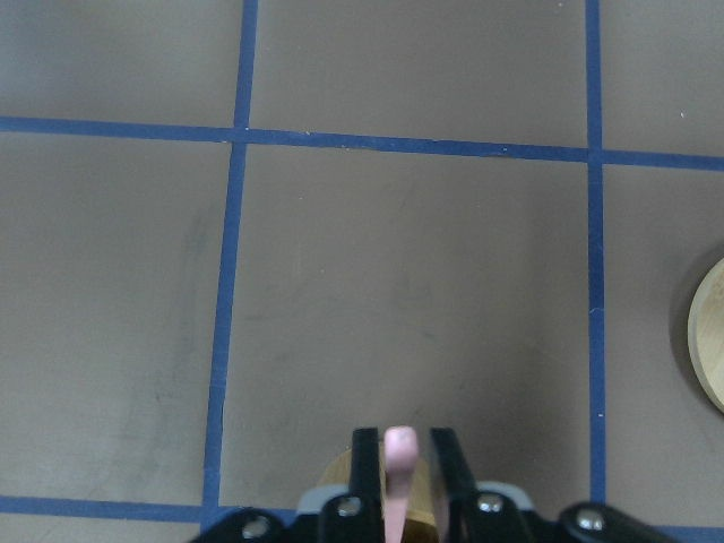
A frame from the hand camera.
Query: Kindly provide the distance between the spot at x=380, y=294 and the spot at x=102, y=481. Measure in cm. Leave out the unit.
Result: 20
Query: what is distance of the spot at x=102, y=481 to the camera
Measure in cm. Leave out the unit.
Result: 32
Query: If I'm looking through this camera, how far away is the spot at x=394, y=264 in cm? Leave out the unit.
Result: 34
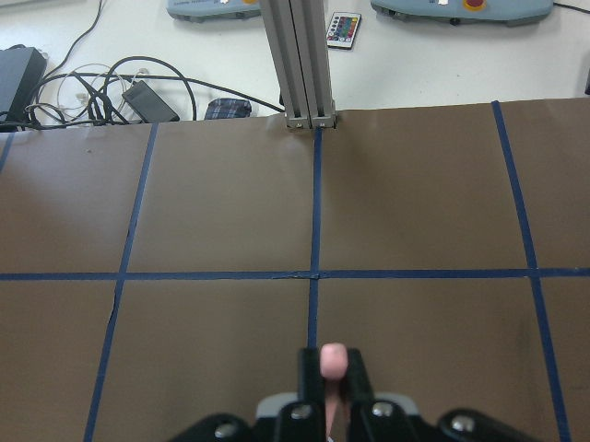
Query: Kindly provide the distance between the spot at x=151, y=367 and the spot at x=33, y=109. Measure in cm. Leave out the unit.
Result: 55
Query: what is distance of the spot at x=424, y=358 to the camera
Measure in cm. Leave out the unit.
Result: 45
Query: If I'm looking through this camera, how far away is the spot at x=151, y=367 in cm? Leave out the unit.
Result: 48
